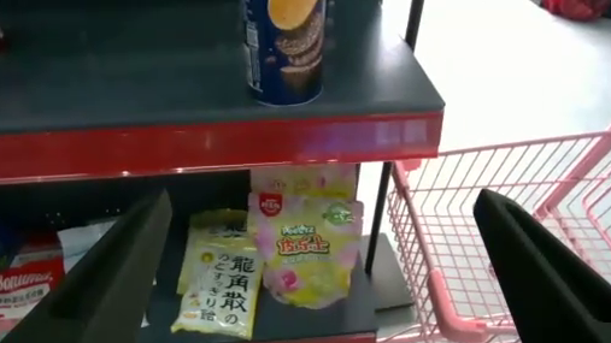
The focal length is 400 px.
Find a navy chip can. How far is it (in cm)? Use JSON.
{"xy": [285, 23], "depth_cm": 28.1}
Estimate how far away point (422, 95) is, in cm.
33.9
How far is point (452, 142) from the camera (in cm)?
185.2
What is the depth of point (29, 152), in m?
0.327
